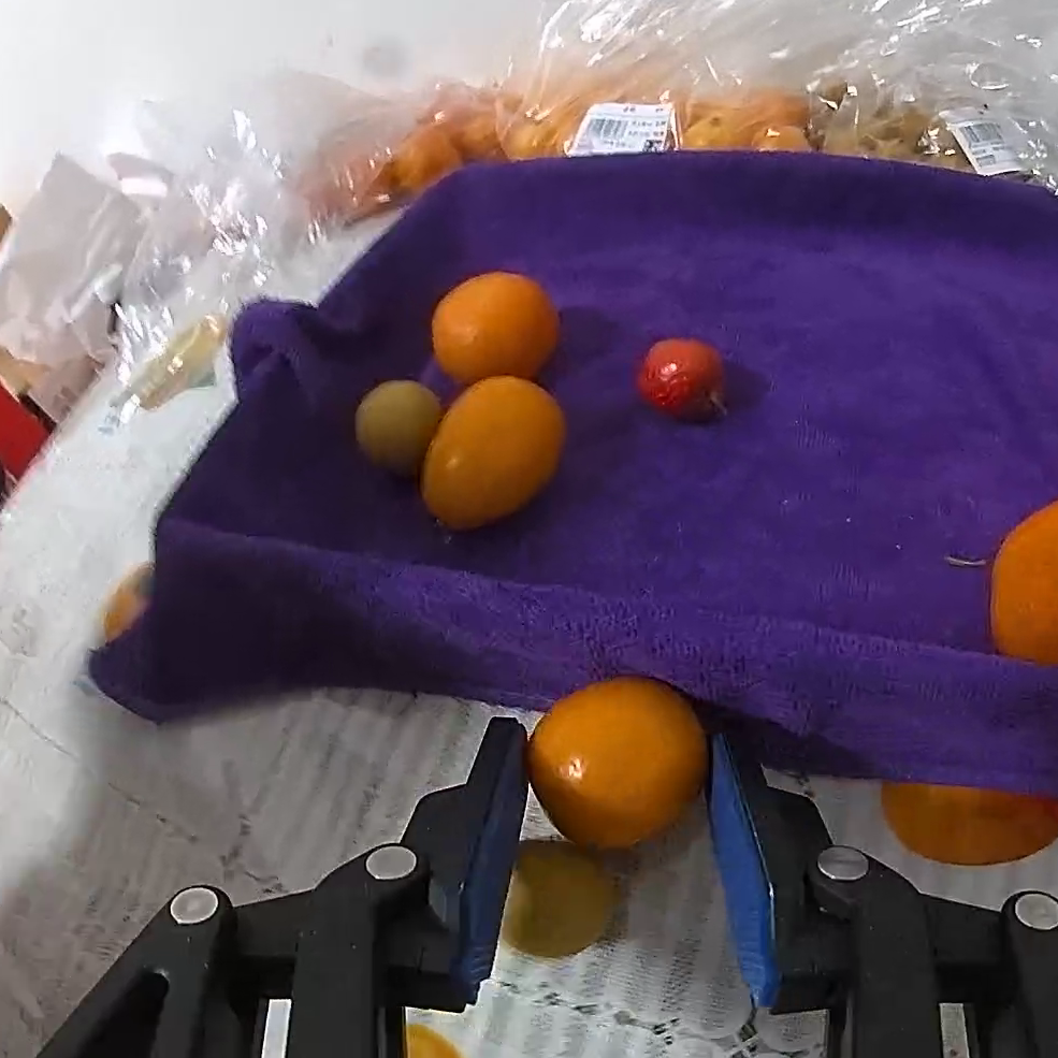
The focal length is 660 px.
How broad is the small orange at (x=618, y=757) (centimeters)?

3.1 centimeters.

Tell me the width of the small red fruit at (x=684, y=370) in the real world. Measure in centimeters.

2.2 centimeters.

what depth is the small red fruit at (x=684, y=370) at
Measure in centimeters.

16.9 centimeters.

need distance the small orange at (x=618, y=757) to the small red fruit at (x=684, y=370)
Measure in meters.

0.107 meters.

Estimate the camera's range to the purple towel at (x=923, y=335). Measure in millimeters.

187 millimeters.

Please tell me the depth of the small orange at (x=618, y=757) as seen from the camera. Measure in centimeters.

10.5 centimeters.

